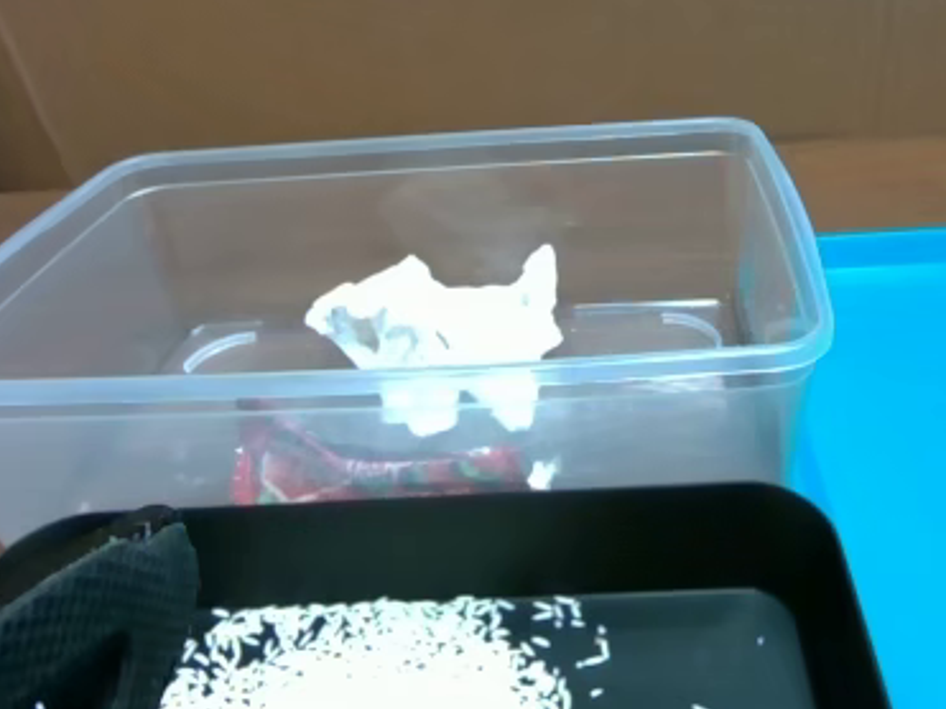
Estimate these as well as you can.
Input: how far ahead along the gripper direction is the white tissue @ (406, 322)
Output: 229 mm
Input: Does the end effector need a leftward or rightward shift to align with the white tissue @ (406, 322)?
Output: left
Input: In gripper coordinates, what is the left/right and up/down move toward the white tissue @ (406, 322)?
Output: left 79 mm, then down 103 mm
